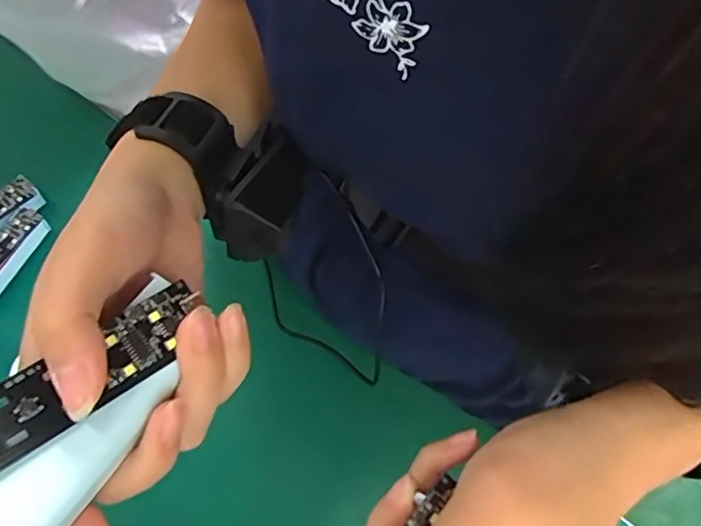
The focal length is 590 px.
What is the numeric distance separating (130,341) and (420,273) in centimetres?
18.1

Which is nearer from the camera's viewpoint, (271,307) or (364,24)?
(364,24)

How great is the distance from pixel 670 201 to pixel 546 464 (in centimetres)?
9.6

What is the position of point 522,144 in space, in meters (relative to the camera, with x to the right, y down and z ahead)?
(0.055, -0.038, 0.193)

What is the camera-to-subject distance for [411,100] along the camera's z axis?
0.709ft

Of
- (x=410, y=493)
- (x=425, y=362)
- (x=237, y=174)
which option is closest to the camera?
(x=410, y=493)

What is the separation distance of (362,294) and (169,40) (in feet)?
0.973

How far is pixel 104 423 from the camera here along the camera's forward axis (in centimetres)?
18.4

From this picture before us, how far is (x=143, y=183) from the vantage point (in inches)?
9.07

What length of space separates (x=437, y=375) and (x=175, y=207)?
248 millimetres

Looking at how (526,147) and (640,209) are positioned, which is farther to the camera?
(526,147)

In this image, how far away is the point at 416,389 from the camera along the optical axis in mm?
528

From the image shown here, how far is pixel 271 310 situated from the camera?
513 millimetres

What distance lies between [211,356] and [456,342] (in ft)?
0.662

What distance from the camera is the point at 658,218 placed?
16.6cm

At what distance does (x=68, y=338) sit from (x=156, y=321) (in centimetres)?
3.1

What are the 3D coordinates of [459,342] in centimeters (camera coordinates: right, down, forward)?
(6.5, 4.7, 36.5)

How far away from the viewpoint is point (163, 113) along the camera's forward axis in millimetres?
257

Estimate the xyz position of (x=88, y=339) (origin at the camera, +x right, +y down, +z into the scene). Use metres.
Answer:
(-0.080, 0.023, 0.176)

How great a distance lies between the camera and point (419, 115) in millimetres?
218

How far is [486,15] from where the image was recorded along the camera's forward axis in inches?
7.13

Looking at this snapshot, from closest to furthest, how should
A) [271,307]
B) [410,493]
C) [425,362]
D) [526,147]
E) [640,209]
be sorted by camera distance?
[640,209] < [526,147] < [410,493] < [425,362] < [271,307]

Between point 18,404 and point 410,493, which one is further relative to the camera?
point 410,493
